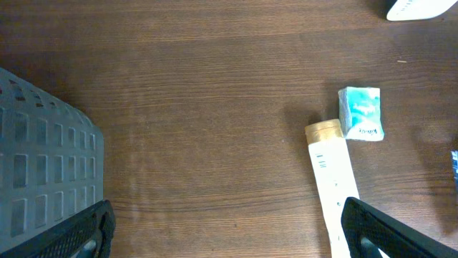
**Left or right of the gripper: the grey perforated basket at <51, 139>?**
Left

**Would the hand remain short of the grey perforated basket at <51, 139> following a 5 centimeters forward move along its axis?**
Yes

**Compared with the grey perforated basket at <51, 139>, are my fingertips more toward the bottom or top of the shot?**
Bottom

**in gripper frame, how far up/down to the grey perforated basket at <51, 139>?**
Down by 3.4 centimeters

